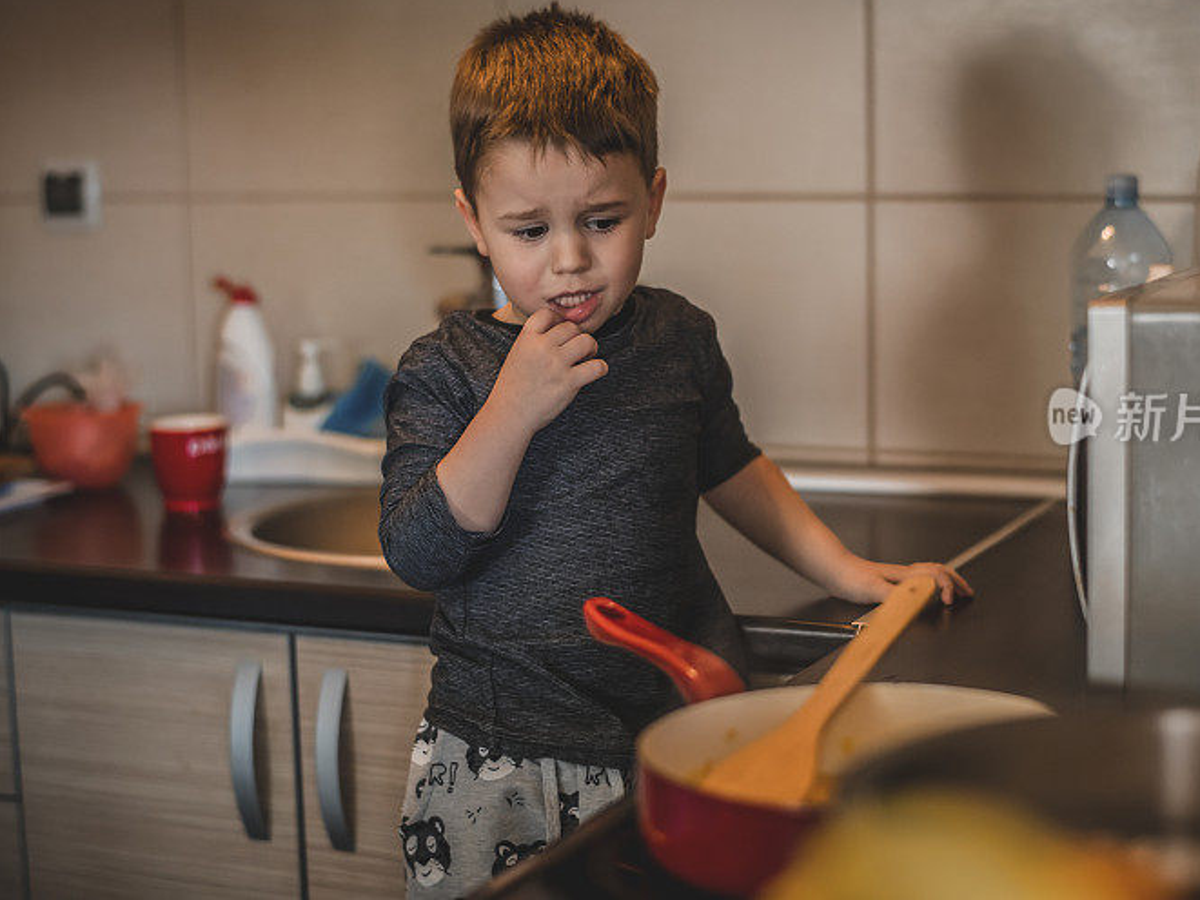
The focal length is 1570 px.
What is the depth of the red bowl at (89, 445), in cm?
182.3
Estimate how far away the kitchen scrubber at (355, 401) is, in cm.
185.7
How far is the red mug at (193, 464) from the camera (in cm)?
168.8
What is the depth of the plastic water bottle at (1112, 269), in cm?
156.7
